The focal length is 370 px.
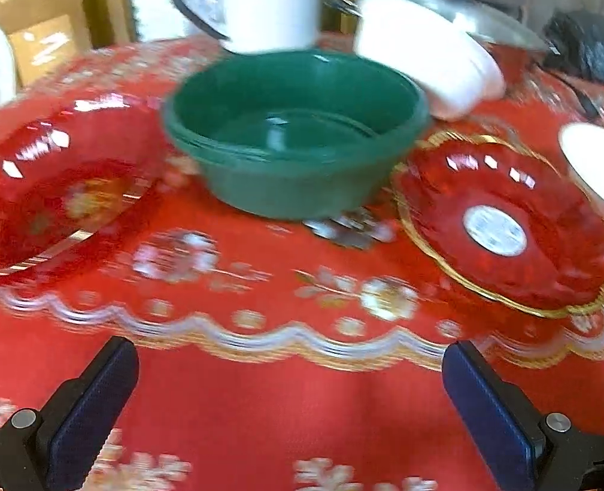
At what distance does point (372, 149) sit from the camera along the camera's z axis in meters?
0.176

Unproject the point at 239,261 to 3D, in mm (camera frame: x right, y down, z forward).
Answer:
(-34, 9, 204)

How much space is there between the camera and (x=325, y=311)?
18.2 centimetres

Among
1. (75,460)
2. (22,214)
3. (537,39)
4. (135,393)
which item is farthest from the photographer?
(537,39)

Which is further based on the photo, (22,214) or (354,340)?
(22,214)

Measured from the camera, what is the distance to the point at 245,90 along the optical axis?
11.47 inches

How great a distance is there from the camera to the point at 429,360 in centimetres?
16.2

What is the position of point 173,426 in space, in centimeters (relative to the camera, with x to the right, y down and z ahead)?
(-5.5, 7.8, 13.9)

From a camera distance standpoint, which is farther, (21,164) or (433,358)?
(21,164)

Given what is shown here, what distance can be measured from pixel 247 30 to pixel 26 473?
0.450 m

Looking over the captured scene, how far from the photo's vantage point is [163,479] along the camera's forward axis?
0.122 meters

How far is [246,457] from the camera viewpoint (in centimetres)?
13.2

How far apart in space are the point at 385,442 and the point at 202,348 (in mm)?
94

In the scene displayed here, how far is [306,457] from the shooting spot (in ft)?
0.435

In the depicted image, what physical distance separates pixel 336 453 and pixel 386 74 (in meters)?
0.250

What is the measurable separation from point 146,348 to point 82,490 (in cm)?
7.8

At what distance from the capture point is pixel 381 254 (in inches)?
8.19

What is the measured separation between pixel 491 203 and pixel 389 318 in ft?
0.407

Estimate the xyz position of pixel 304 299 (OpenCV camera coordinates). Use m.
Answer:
(0.001, 0.027, 0.187)

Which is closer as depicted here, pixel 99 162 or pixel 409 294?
pixel 409 294

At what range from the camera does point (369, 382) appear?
0.156m

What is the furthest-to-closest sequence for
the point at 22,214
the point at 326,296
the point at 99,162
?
the point at 99,162, the point at 22,214, the point at 326,296

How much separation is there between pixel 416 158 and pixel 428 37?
99 mm
